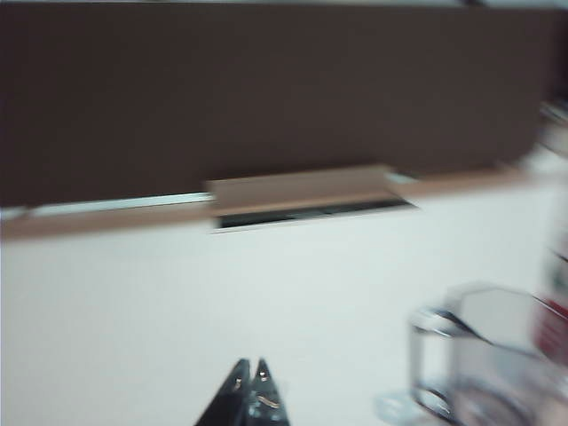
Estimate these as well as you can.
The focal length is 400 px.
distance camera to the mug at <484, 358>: 27 centimeters
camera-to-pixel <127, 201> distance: 76 centimeters
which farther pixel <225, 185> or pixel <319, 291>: pixel <225, 185>
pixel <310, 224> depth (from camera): 69 centimeters
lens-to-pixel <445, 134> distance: 86 centimeters
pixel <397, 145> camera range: 84 centimeters
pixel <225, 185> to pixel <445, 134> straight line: 48 centimeters
